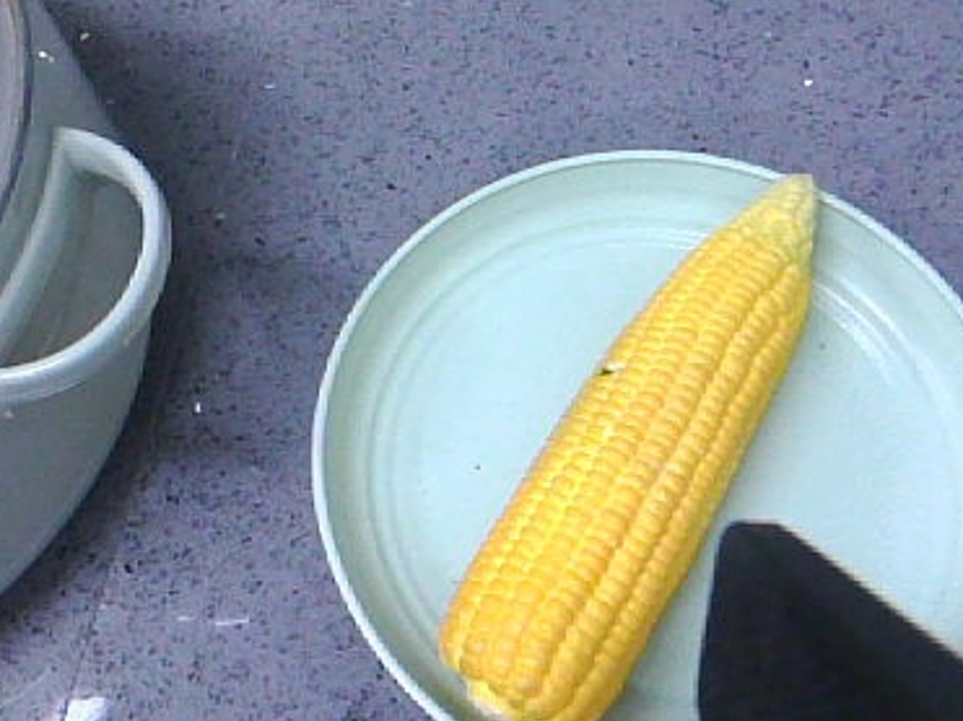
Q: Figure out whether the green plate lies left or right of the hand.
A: right
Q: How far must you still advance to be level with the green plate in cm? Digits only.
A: 22.7
